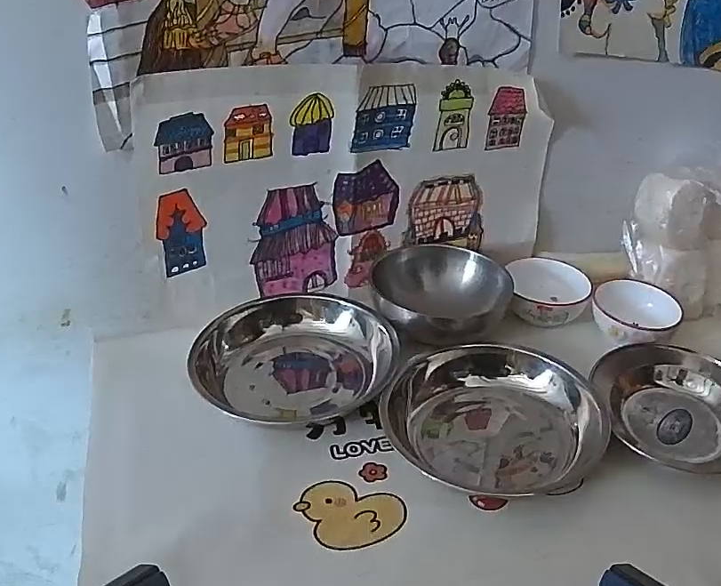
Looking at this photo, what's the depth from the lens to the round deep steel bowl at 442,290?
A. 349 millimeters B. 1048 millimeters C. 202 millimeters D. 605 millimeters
D
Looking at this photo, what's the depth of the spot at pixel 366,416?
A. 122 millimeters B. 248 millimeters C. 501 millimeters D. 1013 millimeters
C
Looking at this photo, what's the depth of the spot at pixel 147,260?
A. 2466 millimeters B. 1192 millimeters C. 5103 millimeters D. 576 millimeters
D
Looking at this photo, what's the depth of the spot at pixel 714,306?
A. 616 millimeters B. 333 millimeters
A
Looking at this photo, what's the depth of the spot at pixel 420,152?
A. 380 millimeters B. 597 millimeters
B
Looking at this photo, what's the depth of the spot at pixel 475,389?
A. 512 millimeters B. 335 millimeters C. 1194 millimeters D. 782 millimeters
A
